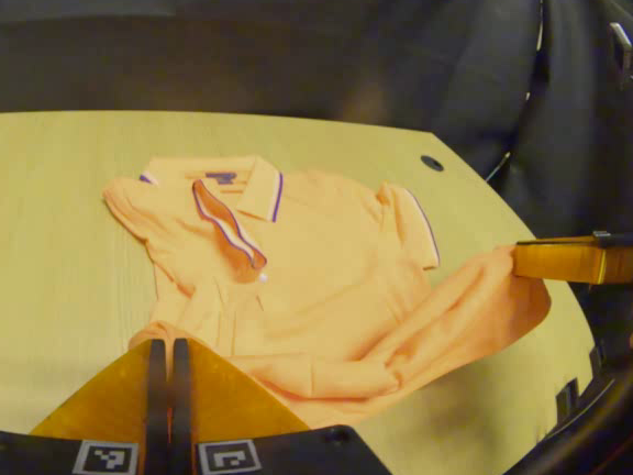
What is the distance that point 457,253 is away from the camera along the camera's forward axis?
498 millimetres

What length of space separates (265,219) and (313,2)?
1.534 feet

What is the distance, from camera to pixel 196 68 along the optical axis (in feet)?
1.686

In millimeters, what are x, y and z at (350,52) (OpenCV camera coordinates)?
(102, -401, 620)

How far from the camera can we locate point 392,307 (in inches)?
14.56

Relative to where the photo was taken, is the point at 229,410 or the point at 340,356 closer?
the point at 229,410

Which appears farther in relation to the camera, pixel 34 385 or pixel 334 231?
pixel 334 231

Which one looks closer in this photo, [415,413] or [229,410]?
[229,410]

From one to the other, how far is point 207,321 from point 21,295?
0.166 metres

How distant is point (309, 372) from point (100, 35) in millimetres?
589

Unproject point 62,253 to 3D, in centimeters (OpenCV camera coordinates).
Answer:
(-23.3, 2.4, 26.5)

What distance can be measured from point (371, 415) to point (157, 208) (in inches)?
12.03

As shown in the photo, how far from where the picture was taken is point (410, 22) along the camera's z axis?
0.622 metres

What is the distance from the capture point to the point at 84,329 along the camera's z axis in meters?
0.229

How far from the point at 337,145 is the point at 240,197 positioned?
27.9 cm

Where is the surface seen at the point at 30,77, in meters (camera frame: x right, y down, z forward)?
(-0.446, -0.303, 0.374)

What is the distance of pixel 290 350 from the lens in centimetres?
29.2

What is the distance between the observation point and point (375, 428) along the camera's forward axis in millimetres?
266

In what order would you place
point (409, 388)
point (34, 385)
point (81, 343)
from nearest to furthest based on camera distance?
point (34, 385)
point (81, 343)
point (409, 388)

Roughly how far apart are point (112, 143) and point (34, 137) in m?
0.126

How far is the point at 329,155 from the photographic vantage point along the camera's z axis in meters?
0.580

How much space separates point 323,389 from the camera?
227 millimetres

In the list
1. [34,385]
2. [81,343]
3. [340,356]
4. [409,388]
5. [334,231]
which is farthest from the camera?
[334,231]
